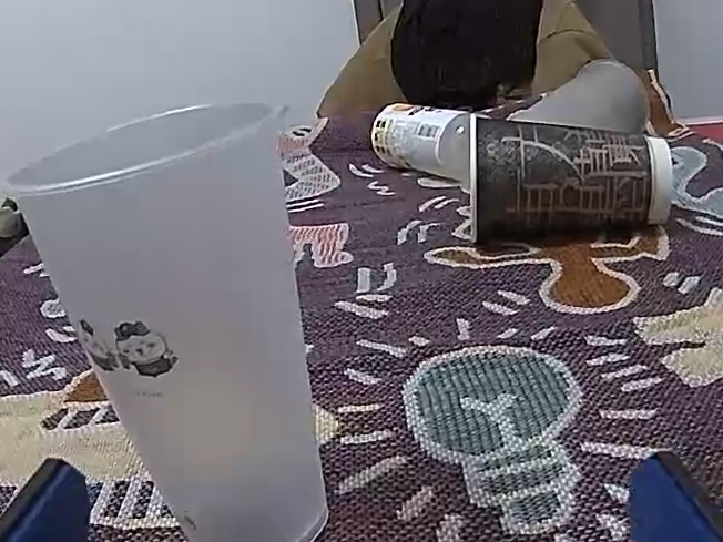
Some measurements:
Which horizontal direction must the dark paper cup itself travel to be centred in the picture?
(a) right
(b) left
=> (b) left
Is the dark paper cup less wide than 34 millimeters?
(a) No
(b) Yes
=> (a) No
